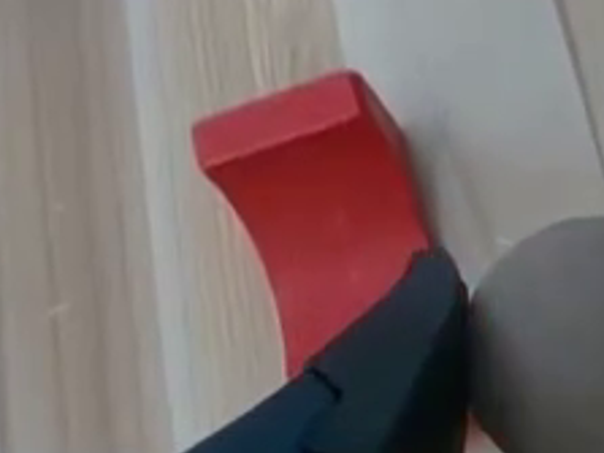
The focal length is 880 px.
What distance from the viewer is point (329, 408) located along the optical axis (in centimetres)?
6.9

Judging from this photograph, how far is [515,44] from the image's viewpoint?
0.17 meters

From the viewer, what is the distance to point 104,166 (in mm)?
187

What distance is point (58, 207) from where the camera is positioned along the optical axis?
0.19 meters

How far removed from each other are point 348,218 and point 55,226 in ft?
0.21

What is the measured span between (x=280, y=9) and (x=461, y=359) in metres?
0.11

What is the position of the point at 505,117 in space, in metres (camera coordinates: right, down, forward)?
(0.038, -0.020, 0.162)

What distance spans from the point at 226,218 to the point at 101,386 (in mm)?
38

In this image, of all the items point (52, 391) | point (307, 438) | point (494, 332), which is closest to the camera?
point (307, 438)

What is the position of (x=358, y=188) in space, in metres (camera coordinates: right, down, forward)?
(0.010, -0.006, 0.151)

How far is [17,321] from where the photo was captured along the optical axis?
185 mm

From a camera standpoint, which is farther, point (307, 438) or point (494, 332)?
point (494, 332)

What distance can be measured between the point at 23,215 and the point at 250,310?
0.05 m

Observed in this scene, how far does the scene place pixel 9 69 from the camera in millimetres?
200

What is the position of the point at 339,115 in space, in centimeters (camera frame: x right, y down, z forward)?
(0.6, -1.8, 14.1)

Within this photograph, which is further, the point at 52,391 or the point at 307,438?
the point at 52,391

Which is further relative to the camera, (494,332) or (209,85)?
(209,85)

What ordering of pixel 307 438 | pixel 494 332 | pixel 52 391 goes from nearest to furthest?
pixel 307 438, pixel 494 332, pixel 52 391

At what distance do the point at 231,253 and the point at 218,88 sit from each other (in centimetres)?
3.4

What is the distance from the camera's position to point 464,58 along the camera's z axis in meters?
0.17

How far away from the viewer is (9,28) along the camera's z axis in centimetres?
20.3

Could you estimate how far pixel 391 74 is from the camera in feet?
0.56
